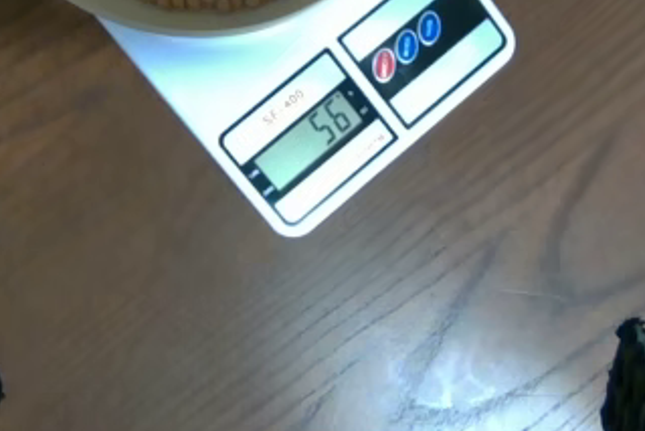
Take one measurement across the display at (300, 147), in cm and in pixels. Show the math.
Physical size ≈ 5.1 cm
Edge pixels: (268, 175), (351, 105)
Apparent size = √((351 - 268)² + (175 - 105)²) = 109 px
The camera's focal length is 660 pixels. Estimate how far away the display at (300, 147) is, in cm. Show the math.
Depth = focal length · physical size / apparent size = 660 · 5.1 / 109 = 30.9 cm
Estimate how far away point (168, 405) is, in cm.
31.2
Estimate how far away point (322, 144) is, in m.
0.31
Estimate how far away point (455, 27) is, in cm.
31.9
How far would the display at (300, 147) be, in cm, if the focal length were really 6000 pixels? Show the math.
Depth = focal length · physical size / apparent size = 6000 · 5.1 / 109 = 280.7 cm
